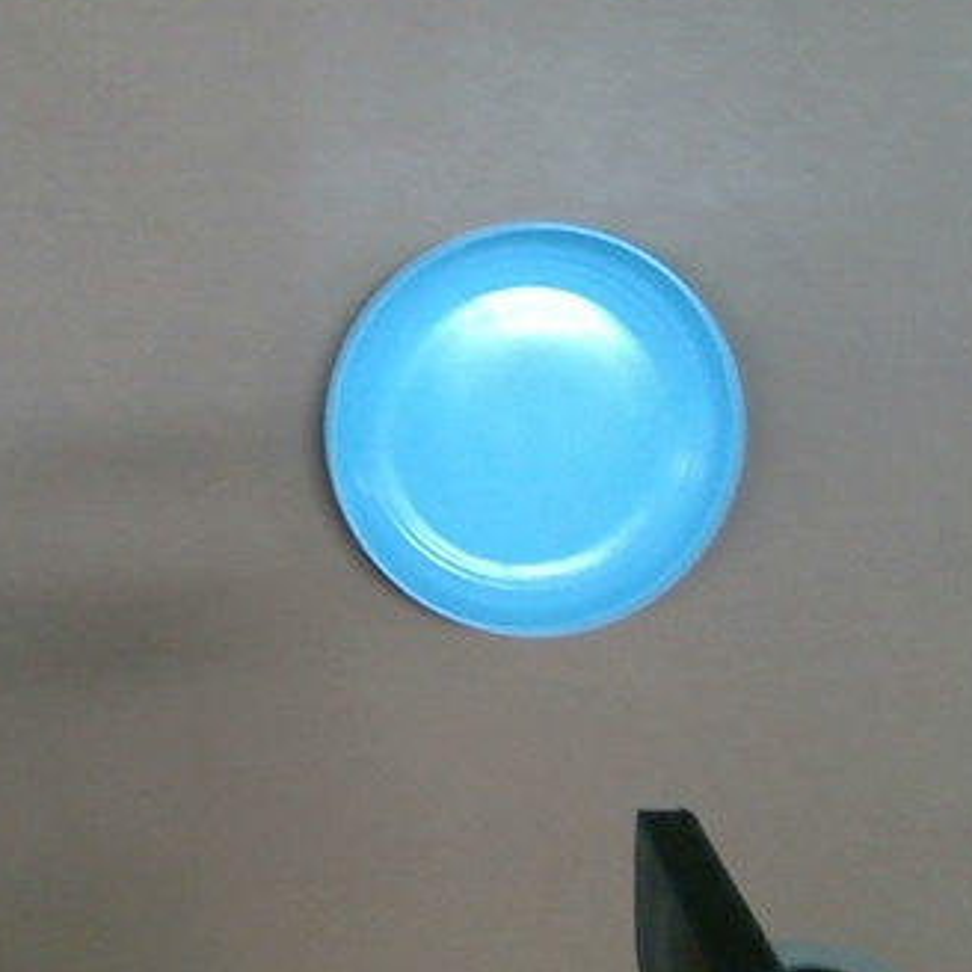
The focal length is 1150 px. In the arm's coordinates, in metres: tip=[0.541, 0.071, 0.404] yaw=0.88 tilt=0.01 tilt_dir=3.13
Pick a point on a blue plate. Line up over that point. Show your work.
Blue plate: at (537, 407)
Spot straight below the gripper: (353, 448)
Offset right in the picture ≈ 0.090 m
Offset up in the picture ≈ 0.017 m
Picture right, in the arm's axes = (cos(yaw), sin(yaw)) = (cos(0.88), sin(0.88)) = (0.637, 0.771)
Picture up, in the arm's axes = (-sin(yaw), cos(yaw)) = (-0.771, 0.637)
Move = offset right × picture right + offset up × picture up = 0.090 × (0.637, 0.771) + 0.017 × (-0.771, 0.637) = (0.044, 0.080) m
New position = tip + move = (0.541, 0.071) + (0.044, 0.080) = (0.585, 0.151) m
Distance to move = √(0.044² + 0.080²) = 0.091 m
Already lined up (within 0.02 m)? 0.091 ≥ 0.02, so no
